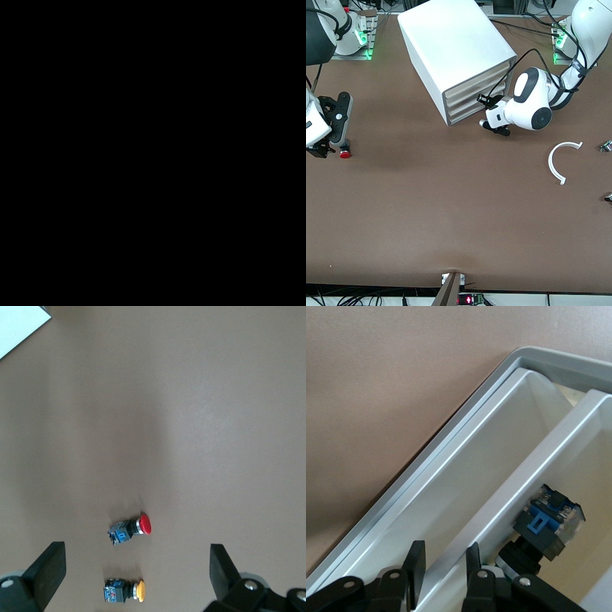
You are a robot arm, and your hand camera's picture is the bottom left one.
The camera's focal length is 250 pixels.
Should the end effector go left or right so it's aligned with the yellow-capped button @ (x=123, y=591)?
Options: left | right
left
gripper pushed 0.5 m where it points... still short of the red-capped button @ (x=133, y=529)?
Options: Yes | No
No
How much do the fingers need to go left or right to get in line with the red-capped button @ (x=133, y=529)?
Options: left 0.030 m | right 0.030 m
left 0.030 m
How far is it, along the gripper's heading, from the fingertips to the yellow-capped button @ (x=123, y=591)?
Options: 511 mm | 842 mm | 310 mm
310 mm
